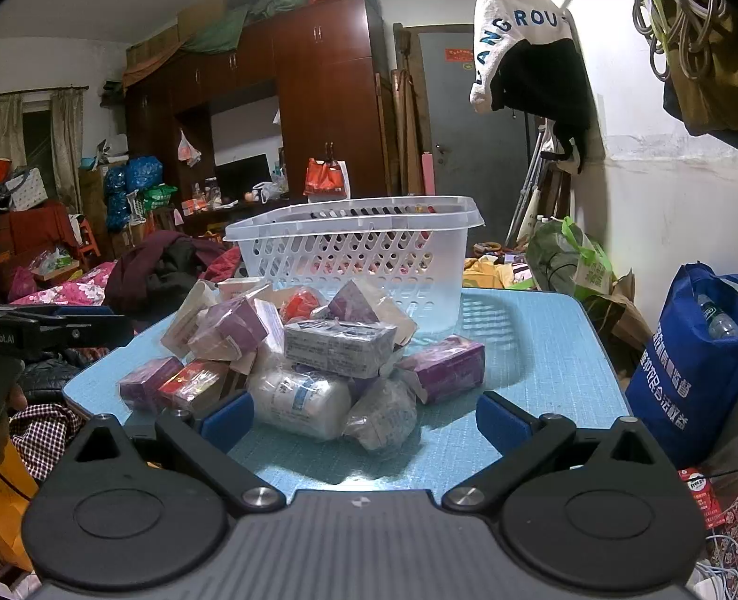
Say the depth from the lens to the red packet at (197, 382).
Its depth is about 27.4 centimetres.
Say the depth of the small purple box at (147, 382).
Its depth is about 25.8 centimetres.
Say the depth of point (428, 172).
Its depth is about 265.3 centimetres.
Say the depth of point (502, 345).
Its depth is about 33.6 centimetres.
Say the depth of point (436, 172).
Its depth is about 259.7 centimetres.
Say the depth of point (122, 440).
Its depth is about 6.3 centimetres.
